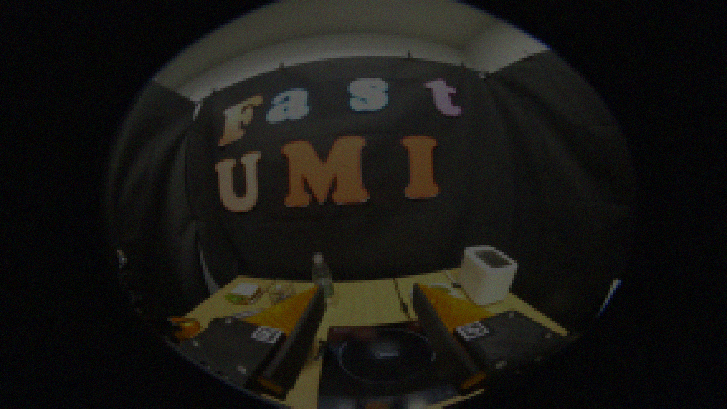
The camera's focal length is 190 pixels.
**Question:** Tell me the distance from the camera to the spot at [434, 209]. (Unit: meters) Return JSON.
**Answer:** {"result_m": 0.784}

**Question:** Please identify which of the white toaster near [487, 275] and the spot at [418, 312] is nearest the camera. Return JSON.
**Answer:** {"result": "spot at [418, 312]"}

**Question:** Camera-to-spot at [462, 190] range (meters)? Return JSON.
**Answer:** {"result_m": 0.779}

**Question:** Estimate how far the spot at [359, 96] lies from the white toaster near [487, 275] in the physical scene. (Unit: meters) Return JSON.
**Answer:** {"result_m": 0.949}

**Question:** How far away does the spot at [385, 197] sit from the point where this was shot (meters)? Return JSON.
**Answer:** {"result_m": 0.771}

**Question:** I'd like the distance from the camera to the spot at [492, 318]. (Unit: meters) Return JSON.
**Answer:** {"result_m": 0.063}

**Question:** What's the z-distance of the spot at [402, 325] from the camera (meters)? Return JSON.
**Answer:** {"result_m": 0.361}

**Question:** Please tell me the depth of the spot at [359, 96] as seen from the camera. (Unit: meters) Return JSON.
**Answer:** {"result_m": 0.710}

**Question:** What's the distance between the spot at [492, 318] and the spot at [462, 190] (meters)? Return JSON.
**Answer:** {"result_m": 0.837}

